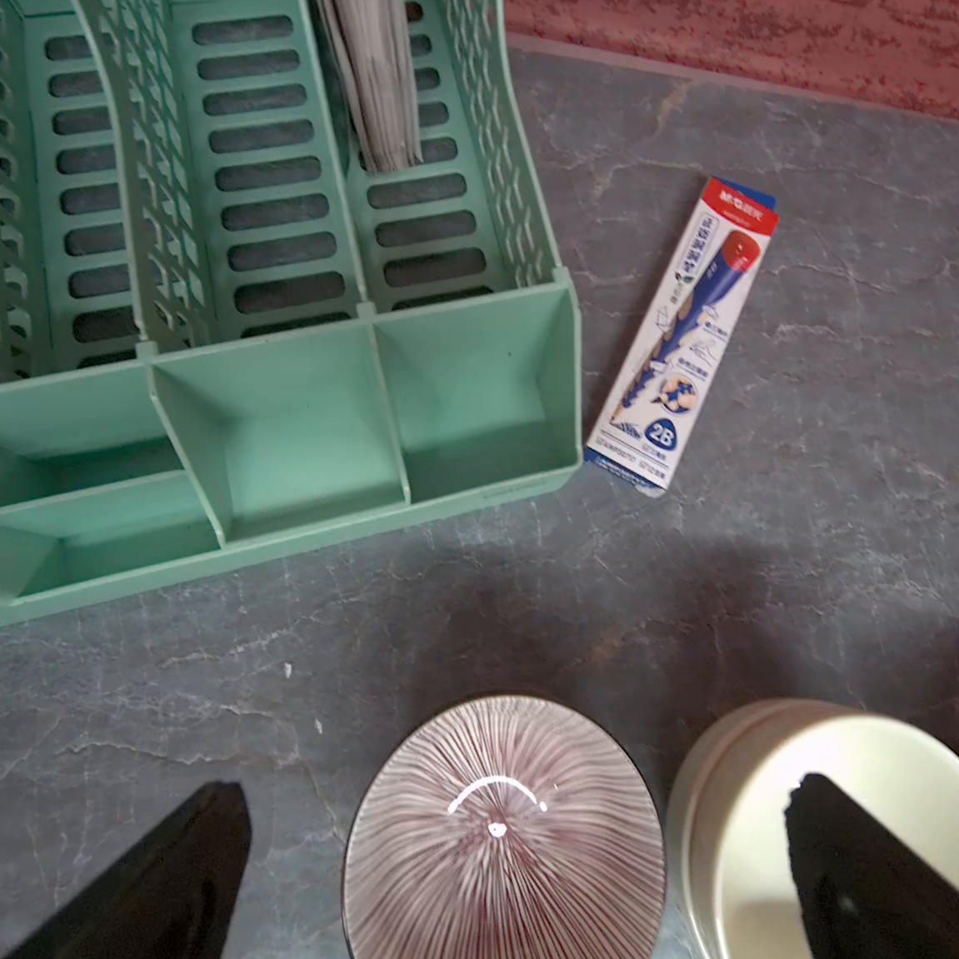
| the purple-grey bowl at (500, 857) fingertip range | 17.2 centimeters |
